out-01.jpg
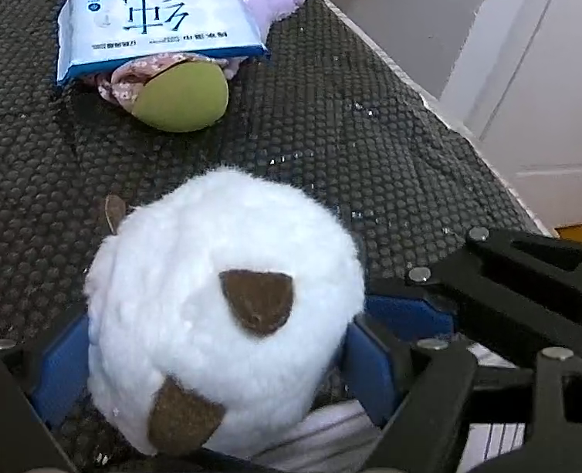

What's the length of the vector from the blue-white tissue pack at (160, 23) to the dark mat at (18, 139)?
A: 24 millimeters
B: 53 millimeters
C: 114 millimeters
C
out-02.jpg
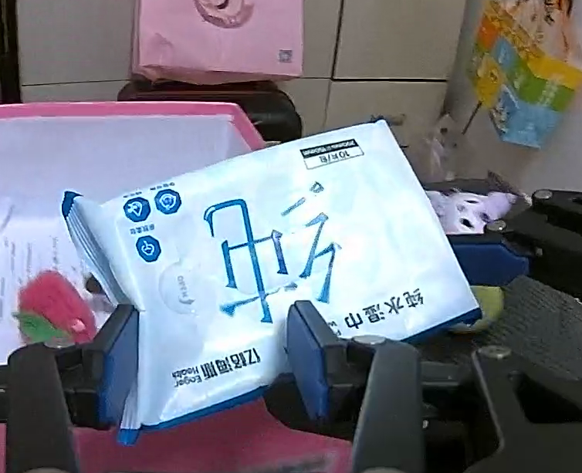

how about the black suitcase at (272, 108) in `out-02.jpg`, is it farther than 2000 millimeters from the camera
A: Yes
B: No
B
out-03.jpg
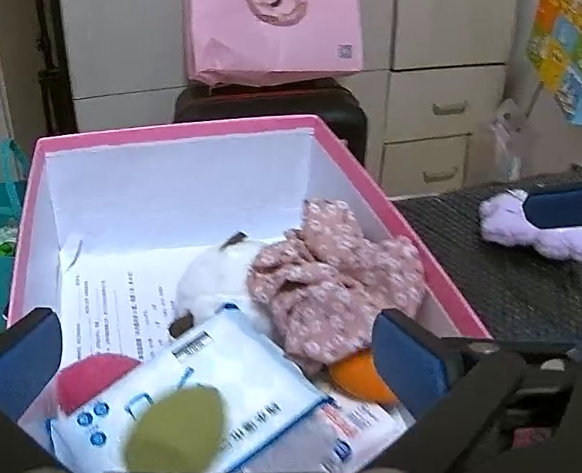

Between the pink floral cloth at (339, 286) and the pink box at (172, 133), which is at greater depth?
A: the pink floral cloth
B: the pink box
B
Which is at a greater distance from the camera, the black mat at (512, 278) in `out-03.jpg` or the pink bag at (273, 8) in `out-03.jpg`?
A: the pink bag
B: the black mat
A
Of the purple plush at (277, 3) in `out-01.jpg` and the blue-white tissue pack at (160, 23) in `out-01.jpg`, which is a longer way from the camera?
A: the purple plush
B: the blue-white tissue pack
A
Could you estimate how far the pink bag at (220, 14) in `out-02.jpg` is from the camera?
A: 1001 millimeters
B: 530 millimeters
A
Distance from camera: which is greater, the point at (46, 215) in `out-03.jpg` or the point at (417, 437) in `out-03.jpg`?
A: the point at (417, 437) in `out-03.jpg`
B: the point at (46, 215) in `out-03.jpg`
B
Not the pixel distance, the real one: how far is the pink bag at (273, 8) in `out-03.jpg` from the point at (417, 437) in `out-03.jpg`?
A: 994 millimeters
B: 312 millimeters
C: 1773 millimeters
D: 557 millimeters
A
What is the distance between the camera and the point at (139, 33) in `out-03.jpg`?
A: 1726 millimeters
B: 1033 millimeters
B
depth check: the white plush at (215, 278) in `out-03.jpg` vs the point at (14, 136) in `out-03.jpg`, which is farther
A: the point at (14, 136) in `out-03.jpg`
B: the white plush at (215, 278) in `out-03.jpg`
A
